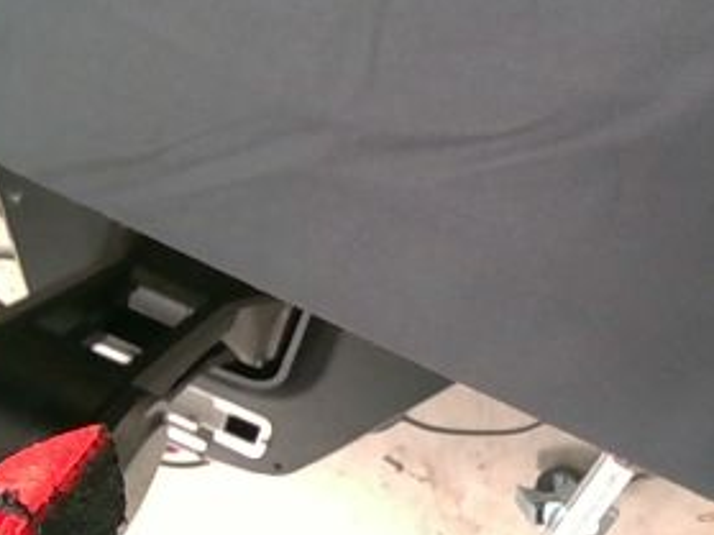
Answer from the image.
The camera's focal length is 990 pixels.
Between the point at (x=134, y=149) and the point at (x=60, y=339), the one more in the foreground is the point at (x=134, y=149).
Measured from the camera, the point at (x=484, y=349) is thirty-one centimetres away.
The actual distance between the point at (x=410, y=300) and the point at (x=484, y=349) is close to three centimetres.
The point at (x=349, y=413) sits one hundred twenty centimetres from the camera.
